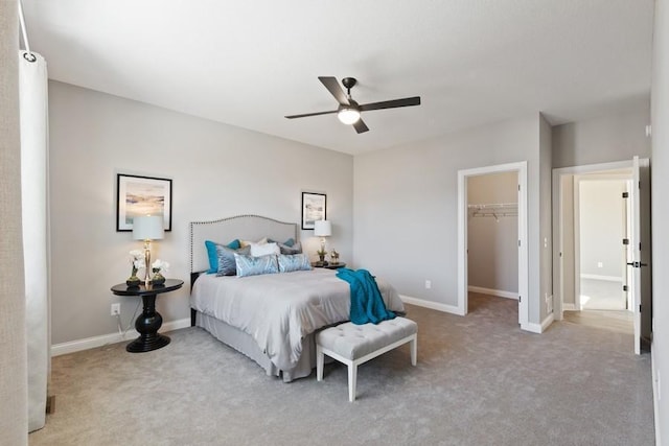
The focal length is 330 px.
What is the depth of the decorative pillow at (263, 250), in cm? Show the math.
Edge pixels: (249, 250), (280, 248)
Physical size ~ 38.7 cm
Apparent size = sqrt((280 - 249)**2 + (250 - 248)**2) = 31 px
Distance from the camera = focal length * physical size / apparent size = 330 * 38.7 / 31 = 412.0 cm
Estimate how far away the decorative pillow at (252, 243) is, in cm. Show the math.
Edge pixels: (240, 243), (268, 241)
Physical size ~ 38.5 cm
Apparent size = sqrt((268 - 240)**2 + (243 - 241)**2) = 28 px
Distance from the camera = focal length * physical size / apparent size = 330 * 38.5 / 28 = 453.8 cm
